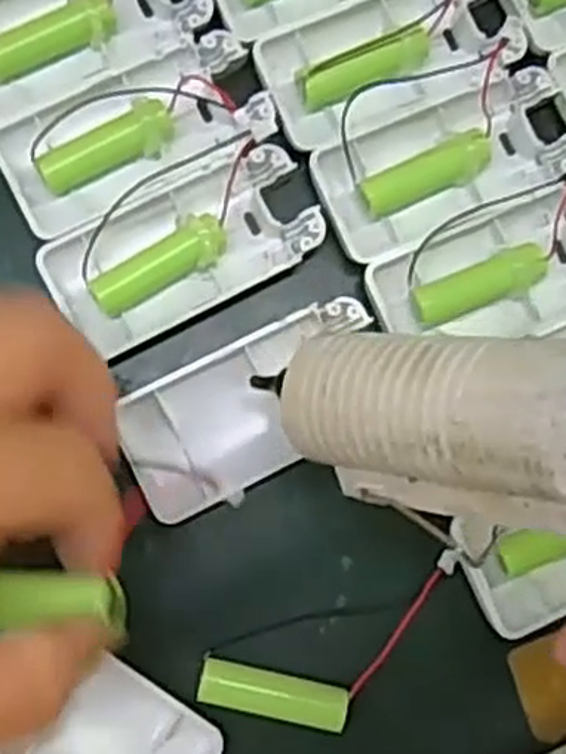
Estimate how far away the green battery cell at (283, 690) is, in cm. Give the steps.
Endpoints: (199, 679), (348, 712)
Physical size ≈ 5.0 cm
Size in the image = sqrt((348 - 199)^2 + (712 - 679)^2) = 153 px
Focal length ≈ 970 px
Distance from the camera = focal length * physical size / size in the image = 970 * 5.0 / 153 = 31.7 cm
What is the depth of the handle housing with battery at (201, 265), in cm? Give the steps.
Endpoints: (52, 296), (296, 165)
Physical size ≈ 9.7 cm
Size in the image = sqrt((296 - 52)^2 + (296 - 165)^2) = 277 px
Distance from the camera = focal length * physical size / size in the image = 970 * 9.7 / 277 = 34.0 cm
